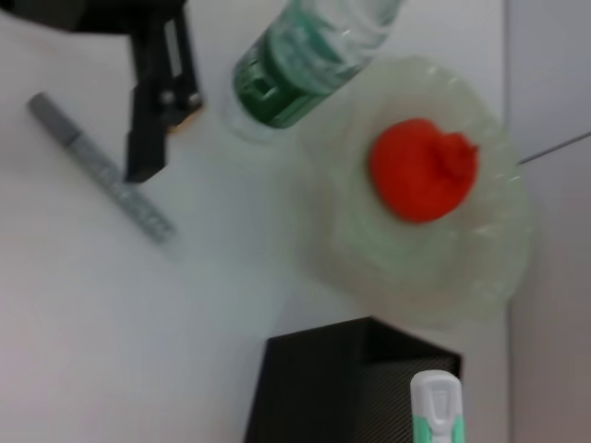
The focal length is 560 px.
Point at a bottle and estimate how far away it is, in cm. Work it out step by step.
Location: (319, 43)
Opposite edges: (271, 25), (342, 85)
Span in the image = √((342 - 271)² + (85 - 25)²) = 93 px
Actual span ≈ 5.6 cm
Depth = focal length × actual span / span in the image = 560 × 5.6 / 93 = 33.7 cm
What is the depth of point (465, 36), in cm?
59.7
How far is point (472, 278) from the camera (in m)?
0.463
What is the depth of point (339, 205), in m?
0.433
